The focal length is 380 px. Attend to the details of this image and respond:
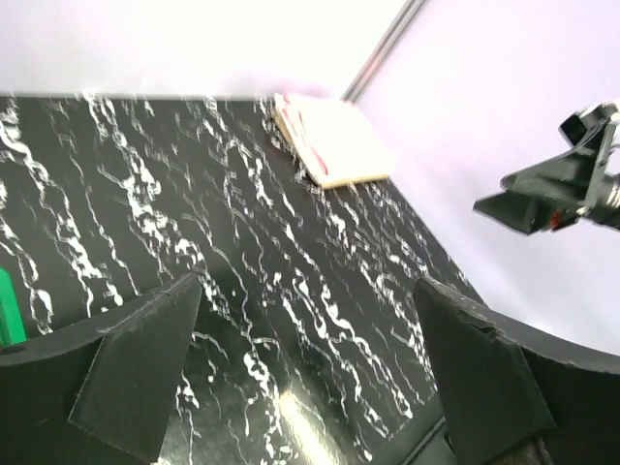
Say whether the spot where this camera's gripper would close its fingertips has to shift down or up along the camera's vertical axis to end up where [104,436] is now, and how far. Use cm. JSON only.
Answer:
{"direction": "down", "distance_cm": 2.5}

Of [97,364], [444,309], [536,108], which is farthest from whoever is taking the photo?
[536,108]

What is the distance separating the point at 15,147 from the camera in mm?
509

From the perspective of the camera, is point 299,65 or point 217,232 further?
point 299,65

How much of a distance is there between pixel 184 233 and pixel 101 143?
0.646ft

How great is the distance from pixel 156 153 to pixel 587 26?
2.574 feet

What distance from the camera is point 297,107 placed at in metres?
0.813

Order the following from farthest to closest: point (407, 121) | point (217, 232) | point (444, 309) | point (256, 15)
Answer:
point (407, 121) → point (256, 15) → point (217, 232) → point (444, 309)

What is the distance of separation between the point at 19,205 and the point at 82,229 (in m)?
0.076

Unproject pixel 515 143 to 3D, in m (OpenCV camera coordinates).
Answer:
(0.430, -0.194, 0.788)

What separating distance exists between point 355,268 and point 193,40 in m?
0.491

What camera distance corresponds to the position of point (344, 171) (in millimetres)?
790

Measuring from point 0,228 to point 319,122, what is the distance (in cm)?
58.9

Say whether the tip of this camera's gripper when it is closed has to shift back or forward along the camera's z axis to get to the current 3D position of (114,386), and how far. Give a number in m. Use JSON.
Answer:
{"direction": "back", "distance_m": 0.062}

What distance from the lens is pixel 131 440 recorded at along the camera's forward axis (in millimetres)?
95

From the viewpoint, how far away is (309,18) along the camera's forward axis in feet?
2.439

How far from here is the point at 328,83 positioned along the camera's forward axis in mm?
957

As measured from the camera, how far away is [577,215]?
41.1 centimetres

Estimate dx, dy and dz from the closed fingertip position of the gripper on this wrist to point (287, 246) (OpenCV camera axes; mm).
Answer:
(-40, -1, 501)

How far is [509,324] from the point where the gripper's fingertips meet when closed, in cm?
7.5

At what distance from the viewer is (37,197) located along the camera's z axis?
0.486 m

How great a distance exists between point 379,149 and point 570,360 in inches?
33.41

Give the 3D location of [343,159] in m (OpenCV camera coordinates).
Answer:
(0.067, -0.161, 0.794)

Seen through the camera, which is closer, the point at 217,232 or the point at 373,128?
the point at 217,232

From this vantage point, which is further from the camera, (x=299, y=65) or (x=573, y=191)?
(x=299, y=65)

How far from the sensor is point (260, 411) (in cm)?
47.2

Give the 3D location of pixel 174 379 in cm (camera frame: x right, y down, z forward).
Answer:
(-4.6, 4.8, 12.5)
